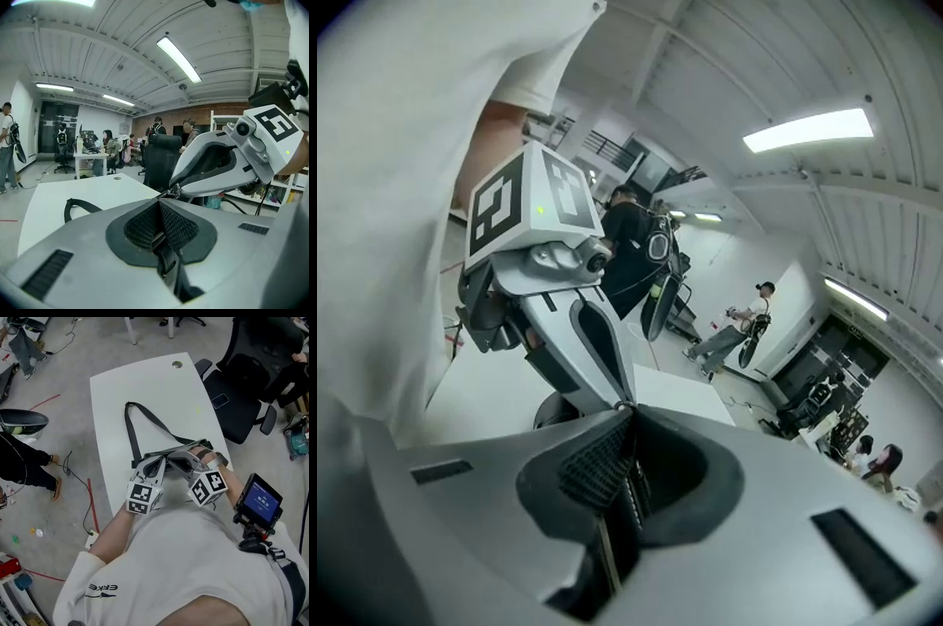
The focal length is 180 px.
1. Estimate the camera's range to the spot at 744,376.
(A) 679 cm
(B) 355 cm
(B) 355 cm
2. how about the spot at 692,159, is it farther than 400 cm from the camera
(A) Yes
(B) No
(B) No
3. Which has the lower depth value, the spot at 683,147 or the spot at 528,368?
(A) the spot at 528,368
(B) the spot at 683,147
(A) the spot at 528,368
